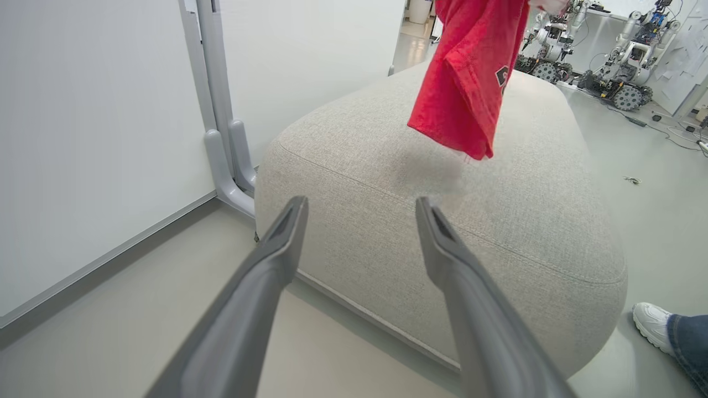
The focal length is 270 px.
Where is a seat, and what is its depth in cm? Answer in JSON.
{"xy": [525, 221], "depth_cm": 32.8}
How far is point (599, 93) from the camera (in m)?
2.749
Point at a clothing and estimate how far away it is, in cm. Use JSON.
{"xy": [470, 83], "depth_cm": 25.3}
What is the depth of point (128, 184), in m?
0.487
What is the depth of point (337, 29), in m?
0.857
